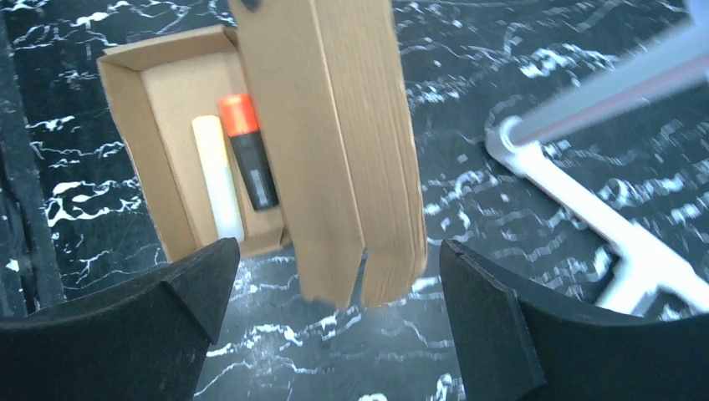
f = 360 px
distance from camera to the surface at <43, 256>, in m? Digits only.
0.349

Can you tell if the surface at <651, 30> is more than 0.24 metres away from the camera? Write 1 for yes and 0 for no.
1

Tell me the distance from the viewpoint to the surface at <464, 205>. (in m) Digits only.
0.369

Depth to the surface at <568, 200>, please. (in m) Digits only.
0.352

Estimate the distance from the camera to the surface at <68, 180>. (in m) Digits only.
0.351

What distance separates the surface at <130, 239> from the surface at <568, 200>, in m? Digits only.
0.430

